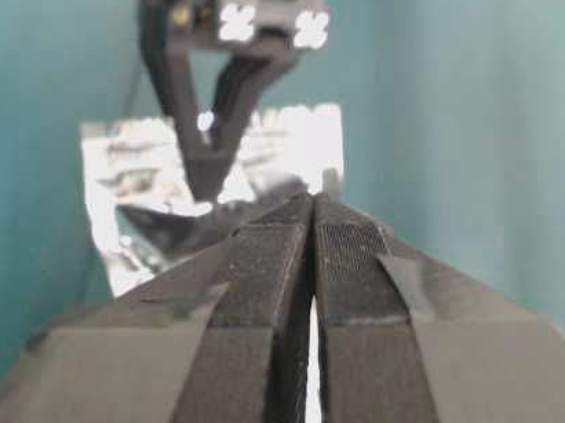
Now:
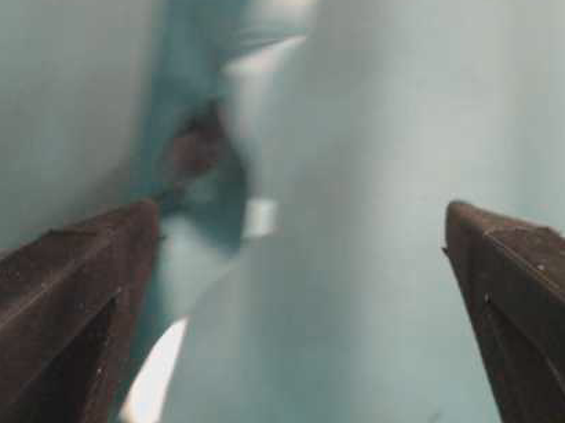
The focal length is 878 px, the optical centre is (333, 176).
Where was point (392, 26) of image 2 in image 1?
[436, 210]
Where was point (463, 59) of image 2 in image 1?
[481, 220]
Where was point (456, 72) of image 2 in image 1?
[478, 229]
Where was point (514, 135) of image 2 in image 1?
[516, 259]
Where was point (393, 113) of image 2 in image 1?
[443, 261]
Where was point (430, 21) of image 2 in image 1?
[459, 201]
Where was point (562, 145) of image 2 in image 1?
[546, 259]
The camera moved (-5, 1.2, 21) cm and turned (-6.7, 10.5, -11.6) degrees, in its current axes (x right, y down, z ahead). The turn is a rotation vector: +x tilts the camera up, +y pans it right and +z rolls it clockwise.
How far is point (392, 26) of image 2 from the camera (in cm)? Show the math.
Match in image 1: (436, 210)
Lens distortion: small
Without the rotation = (436, 210) rotated by (6.7, -10.5, 11.6) degrees = (277, 111)
Shift in x = 277 - 392 = -115 px
Pixels from centre = 277 - 333 = -56 px
Depth = (focal length * move right - pixels from centre * move ahead) / shift = (878 * (-5) - (-56) * 21) / (-115) = (-4390 - (-1176)) / (-115) = -3214 / (-115) = 27.9 cm
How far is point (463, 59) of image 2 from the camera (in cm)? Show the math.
Match in image 1: (481, 220)
Lens distortion: small
Without the rotation = (481, 220) rotated by (6.7, -10.5, 11.6) degrees = (318, 130)
Shift in x = 318 - 463 = -145 px
Pixels from centre = 318 - 333 = -15 px
Depth = (focal length * move right - pixels from centre * move ahead) / shift = (878 * (-5) - (-15) * 21) / (-145) = (-4390 - (-315)) / (-145) = -4075 / (-145) = 28.1 cm
